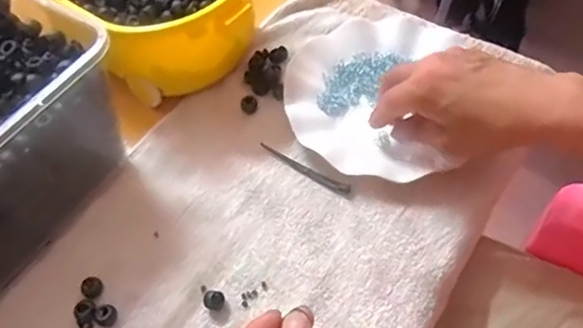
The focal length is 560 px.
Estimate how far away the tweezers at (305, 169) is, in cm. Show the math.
Edges: (260, 145), (351, 190)
Physical span across the view ≈ 8.7 cm
Span in pixels = √((351 − 260)² + (190 − 145)²) = 102 px
Depth = focal length × physical span / span in pixels = 560 × 8.7 / 102 = 47.8 cm
